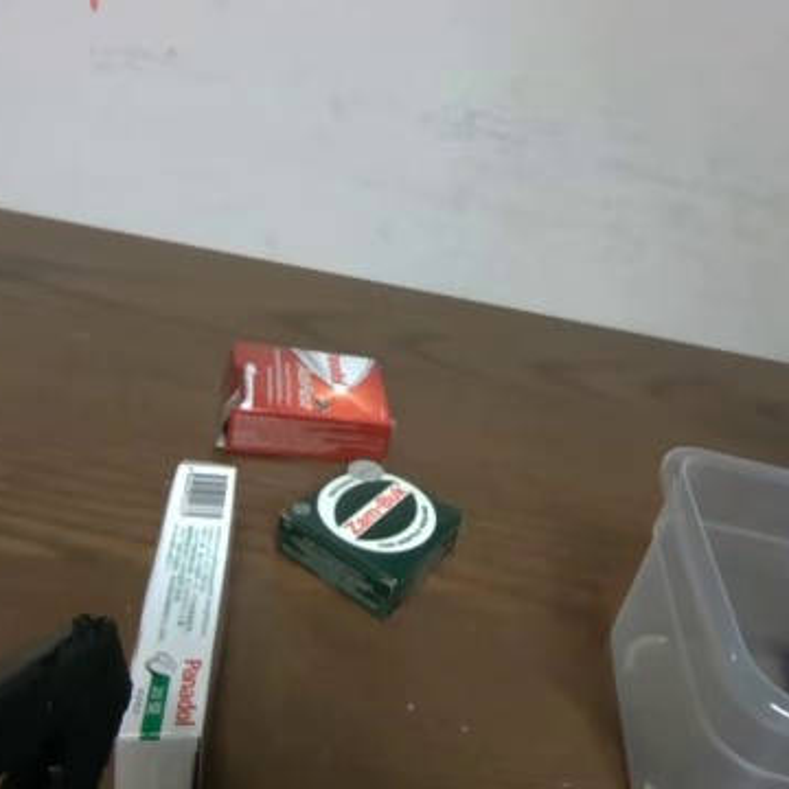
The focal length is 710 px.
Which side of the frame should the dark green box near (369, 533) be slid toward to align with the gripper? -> Right
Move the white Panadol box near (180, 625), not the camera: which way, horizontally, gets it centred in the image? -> Right
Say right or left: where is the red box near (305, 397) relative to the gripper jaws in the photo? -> Left
